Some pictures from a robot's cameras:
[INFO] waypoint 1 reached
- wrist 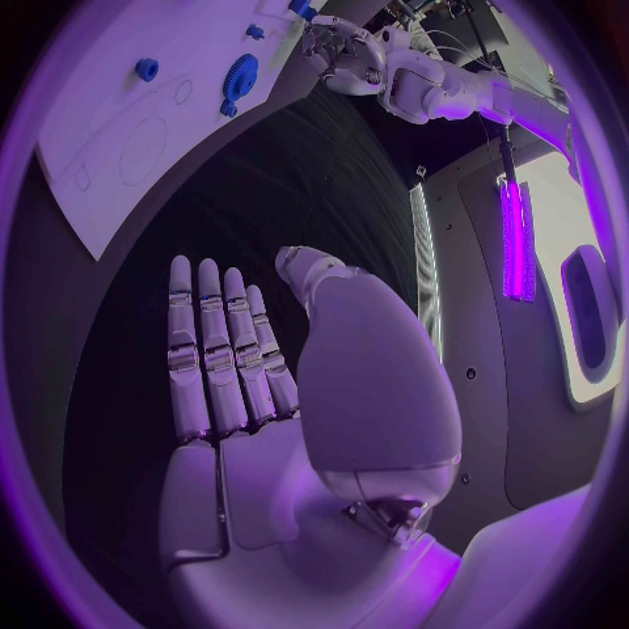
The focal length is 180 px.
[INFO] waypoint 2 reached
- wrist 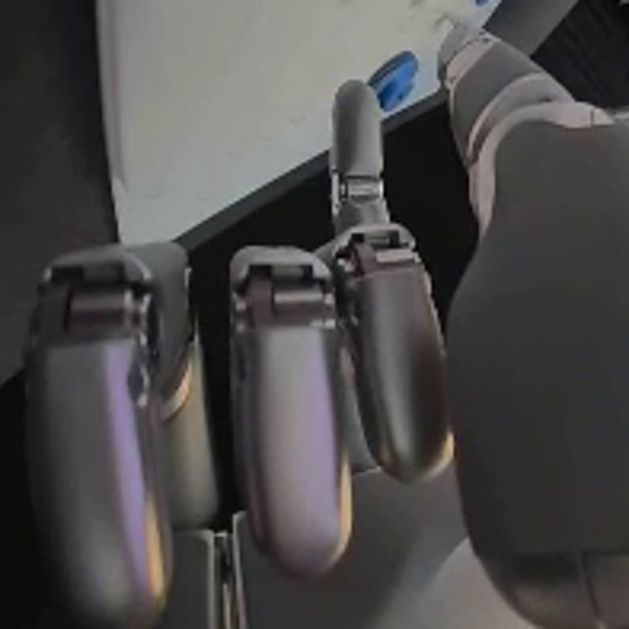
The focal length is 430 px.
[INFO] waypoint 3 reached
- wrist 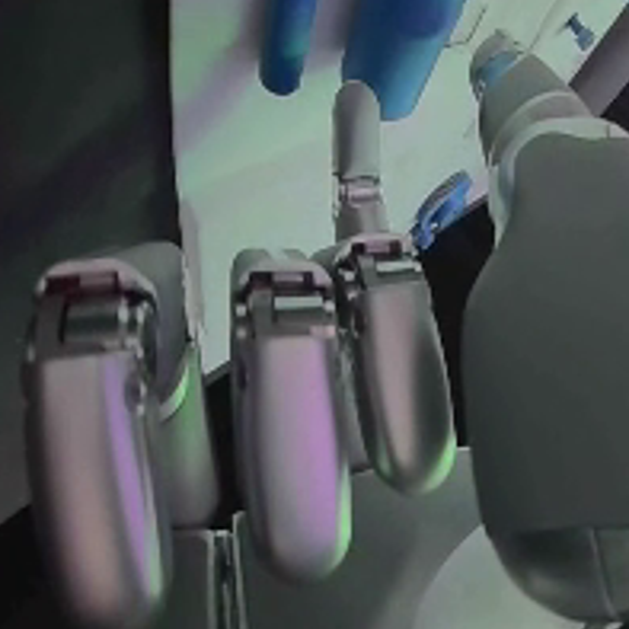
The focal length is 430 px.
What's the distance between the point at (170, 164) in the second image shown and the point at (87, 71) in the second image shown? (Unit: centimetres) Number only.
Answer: 9
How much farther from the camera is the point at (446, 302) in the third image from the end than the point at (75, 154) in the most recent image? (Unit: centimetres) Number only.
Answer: 140
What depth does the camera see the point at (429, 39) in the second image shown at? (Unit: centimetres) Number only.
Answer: 33
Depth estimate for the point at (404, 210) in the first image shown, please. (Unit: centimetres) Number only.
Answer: 201
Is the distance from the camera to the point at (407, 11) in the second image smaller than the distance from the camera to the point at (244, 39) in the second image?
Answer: No
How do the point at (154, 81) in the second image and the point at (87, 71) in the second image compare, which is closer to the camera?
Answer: point at (87, 71) in the second image
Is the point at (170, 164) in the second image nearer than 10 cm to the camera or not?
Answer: No
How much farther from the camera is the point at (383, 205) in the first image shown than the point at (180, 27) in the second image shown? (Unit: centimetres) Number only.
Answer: 134
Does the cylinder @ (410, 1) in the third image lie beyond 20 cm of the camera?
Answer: No
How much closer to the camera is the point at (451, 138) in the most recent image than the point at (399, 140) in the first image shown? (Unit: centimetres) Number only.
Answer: 166
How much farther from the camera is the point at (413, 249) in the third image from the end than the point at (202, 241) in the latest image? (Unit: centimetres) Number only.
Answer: 182
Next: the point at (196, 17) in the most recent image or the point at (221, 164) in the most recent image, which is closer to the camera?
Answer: point at (196, 17) in the most recent image
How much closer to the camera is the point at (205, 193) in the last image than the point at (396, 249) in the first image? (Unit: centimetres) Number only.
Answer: 141
